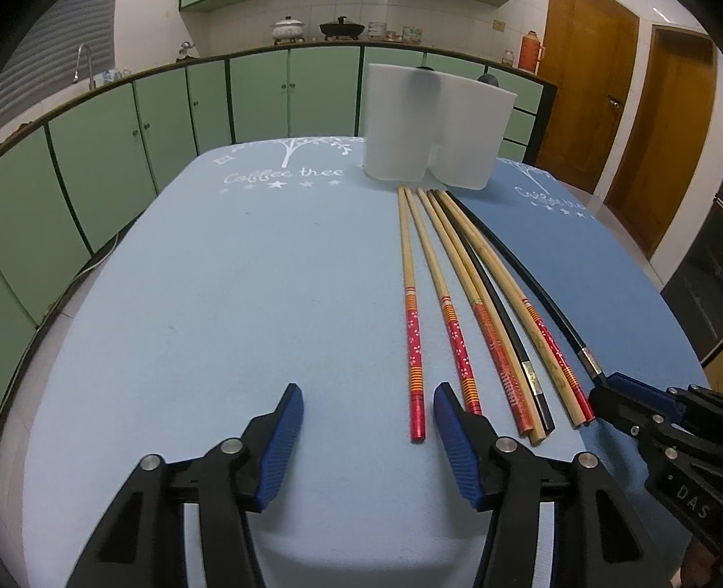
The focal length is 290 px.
### How far is the light blue mat at 187,322 away from the spot at pixel 483,503?
Options: 8.0 centimetres | 16.6 centimetres
16.6 centimetres

### By what amount is the worktop at 225,284 deeper than the light blue mat at 187,322?
Options: 4.6 centimetres | 2.3 centimetres | 1.1 centimetres
2.3 centimetres

### Compared with the spot at pixel 348,501, is the spot at pixel 360,237 closer to the camera?
Options: Yes | No
No

